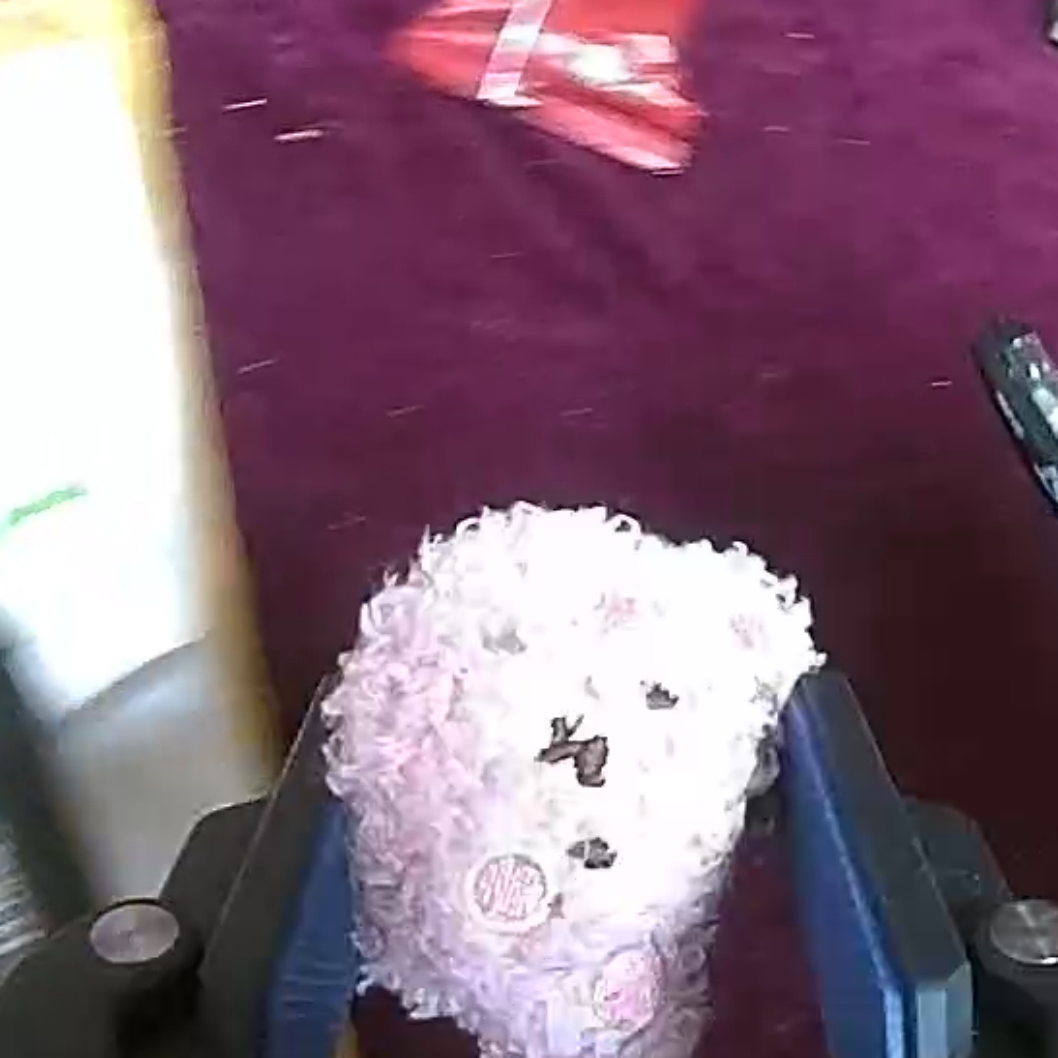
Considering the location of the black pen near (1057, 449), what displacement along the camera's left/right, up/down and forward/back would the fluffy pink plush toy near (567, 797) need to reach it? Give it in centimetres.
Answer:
right 7.5, then up 2.7, then forward 7.5
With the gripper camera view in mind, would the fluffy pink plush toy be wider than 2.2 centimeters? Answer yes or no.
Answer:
Yes
